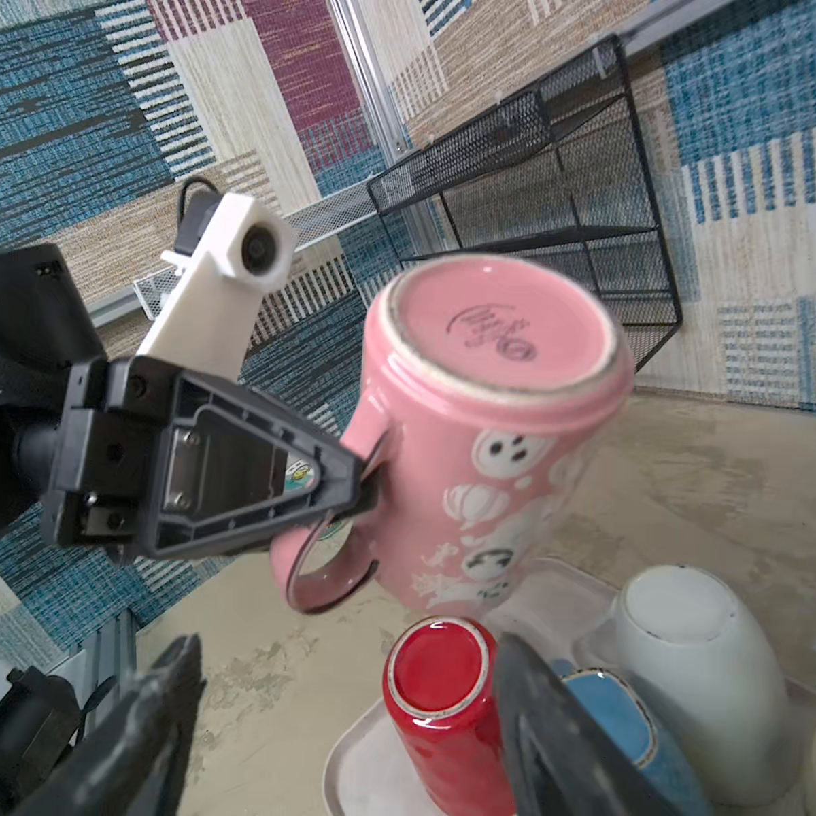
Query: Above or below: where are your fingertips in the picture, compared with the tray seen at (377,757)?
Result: Above.
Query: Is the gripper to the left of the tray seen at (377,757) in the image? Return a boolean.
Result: True
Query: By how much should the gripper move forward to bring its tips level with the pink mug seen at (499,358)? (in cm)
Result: 6.9cm.
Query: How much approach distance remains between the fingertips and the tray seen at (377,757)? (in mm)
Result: 143mm.
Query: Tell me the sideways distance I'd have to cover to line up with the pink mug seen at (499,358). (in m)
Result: Right 0.045m.
